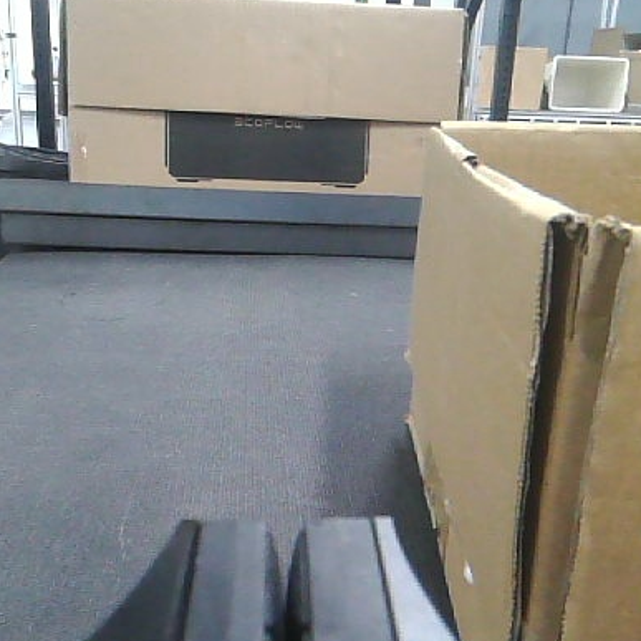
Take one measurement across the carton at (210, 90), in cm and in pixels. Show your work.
Real size ≈ 45.3 cm
Endpoints: (67, 85), (458, 101)
Size in pixels = sqrt((458 - 67)^2 + (101 - 85)^2) = 391 px
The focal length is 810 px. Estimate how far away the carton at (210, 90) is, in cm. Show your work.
Depth = focal length * real size / size in pixels = 810 * 45.3 / 391 = 93.8 cm
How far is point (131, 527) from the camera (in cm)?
42.4
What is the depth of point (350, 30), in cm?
93.4
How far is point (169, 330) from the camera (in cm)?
72.7
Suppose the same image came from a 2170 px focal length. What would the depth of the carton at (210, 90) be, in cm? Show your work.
Depth = focal length * real size / size in pixels = 2170 * 45.3 / 391 = 251.4 cm
